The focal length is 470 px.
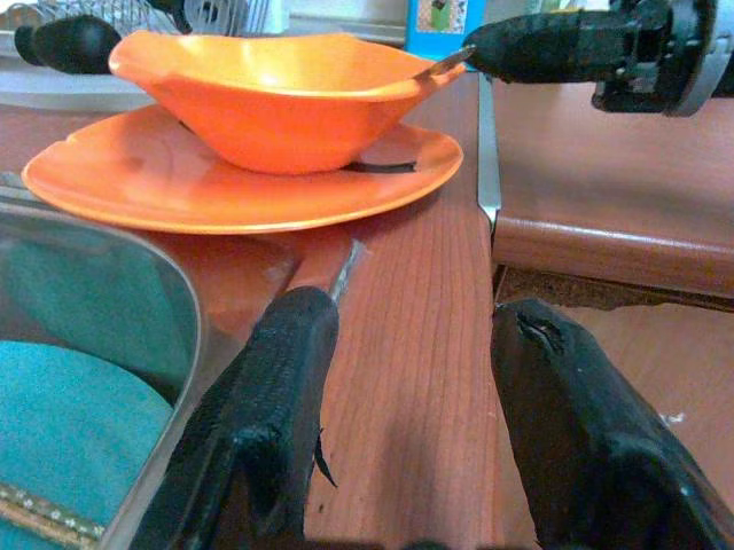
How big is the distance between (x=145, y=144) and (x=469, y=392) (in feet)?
0.779

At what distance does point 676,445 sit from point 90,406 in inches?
11.13

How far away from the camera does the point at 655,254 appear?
0.868 feet

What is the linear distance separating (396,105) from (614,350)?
0.800 feet

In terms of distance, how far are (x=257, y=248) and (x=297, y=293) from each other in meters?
0.124

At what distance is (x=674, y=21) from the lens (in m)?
0.204

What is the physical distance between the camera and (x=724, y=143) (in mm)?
398

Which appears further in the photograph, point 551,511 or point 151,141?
point 151,141

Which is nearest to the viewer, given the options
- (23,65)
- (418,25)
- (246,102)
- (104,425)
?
(246,102)

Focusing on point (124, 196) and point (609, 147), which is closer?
point (124, 196)

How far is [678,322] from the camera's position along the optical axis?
1.009 ft

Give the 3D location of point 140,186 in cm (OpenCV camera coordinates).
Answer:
(-11.3, -4.6, 22.8)

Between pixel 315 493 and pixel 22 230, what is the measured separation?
0.214 m

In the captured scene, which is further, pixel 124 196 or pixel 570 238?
pixel 570 238

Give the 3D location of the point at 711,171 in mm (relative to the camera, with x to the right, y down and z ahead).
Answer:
(262, -83, 348)

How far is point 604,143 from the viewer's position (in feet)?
1.263

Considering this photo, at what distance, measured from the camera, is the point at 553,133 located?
39.7 centimetres

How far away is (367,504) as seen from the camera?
126mm

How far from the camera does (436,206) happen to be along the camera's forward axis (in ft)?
0.879

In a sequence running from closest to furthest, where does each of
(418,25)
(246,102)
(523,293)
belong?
(246,102) → (523,293) → (418,25)

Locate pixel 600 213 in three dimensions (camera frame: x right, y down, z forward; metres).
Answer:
(0.143, -0.040, 0.283)

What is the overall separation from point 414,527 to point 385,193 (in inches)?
6.65

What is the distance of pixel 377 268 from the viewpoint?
0.704ft
